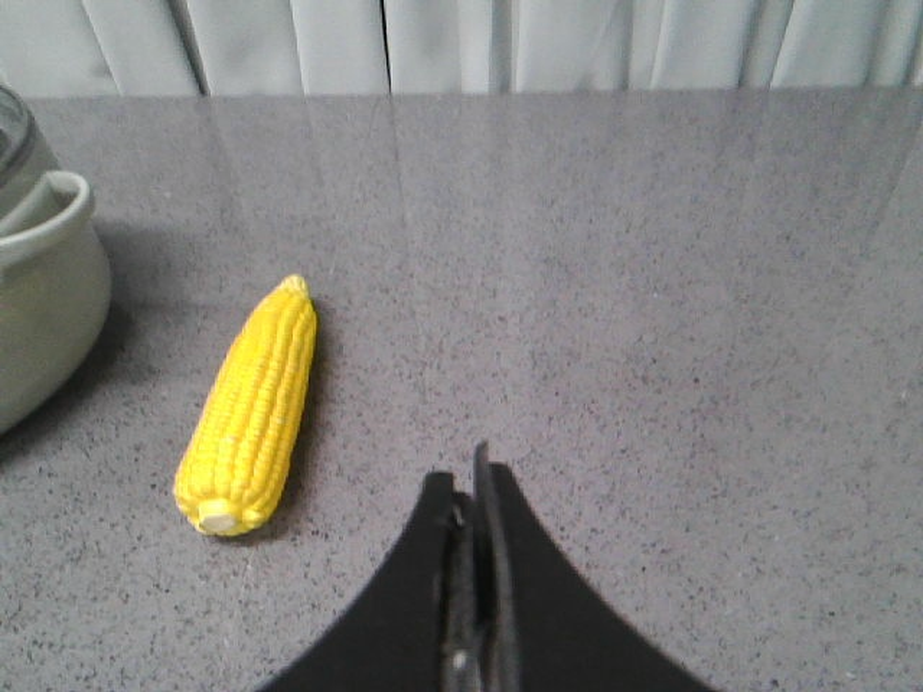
How far does the TCP still need to travel forward to reach the level of the corn seen at (253,411)? I need it in cm. Just the number. 21.8
Does the corn seen at (253,411) appear on the right-hand side relative to the gripper? No
